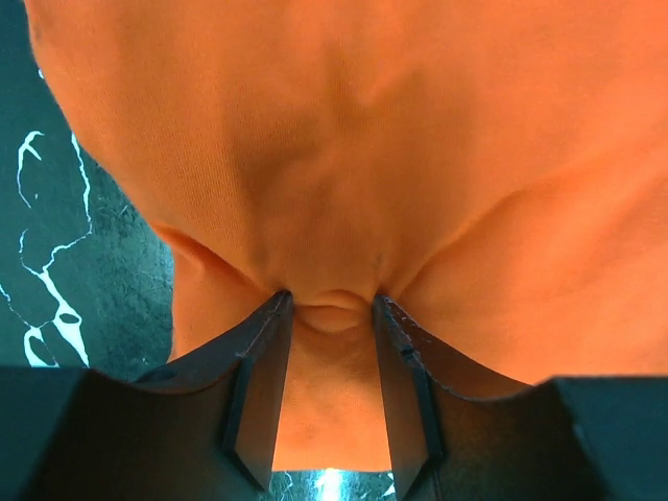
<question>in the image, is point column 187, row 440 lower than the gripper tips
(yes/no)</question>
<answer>Yes</answer>
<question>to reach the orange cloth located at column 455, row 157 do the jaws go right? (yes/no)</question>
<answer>Yes</answer>
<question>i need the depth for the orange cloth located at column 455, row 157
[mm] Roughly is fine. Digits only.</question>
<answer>120</answer>
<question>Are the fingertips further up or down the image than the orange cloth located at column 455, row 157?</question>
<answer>Down</answer>
